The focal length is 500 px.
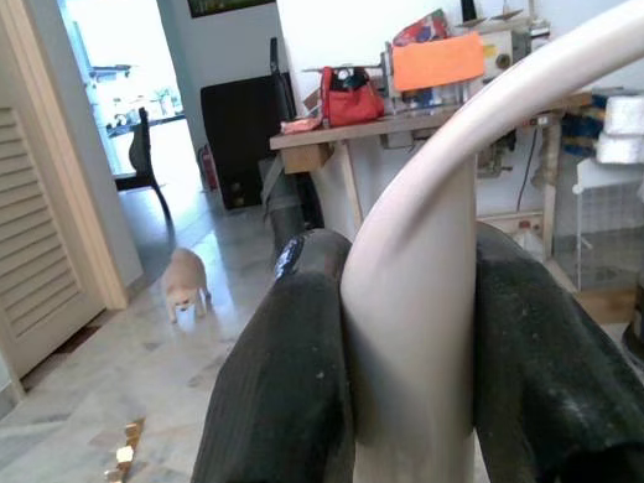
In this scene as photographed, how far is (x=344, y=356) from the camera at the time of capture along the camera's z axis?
0.073m

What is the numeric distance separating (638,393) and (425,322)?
0.097 ft

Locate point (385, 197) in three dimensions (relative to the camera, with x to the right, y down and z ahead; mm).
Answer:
(8, -6, 65)

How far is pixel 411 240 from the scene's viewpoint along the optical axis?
0.208ft

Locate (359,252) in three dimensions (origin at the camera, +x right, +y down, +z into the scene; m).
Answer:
(0.005, 0.001, 0.068)

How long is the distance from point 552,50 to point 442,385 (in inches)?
1.81

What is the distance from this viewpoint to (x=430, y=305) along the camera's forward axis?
0.066 metres

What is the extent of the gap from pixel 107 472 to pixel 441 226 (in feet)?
4.607

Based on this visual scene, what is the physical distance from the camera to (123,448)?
1294mm

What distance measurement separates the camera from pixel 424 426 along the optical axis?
0.073 metres

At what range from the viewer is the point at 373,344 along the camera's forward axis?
7.0 centimetres

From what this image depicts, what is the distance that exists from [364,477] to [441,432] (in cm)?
1.7

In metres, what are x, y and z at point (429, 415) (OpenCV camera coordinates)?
(0.016, 0.026, 0.072)

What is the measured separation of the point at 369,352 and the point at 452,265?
17mm

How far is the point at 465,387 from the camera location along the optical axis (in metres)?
0.072

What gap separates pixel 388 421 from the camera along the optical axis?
7.4 centimetres

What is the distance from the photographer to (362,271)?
0.067 m
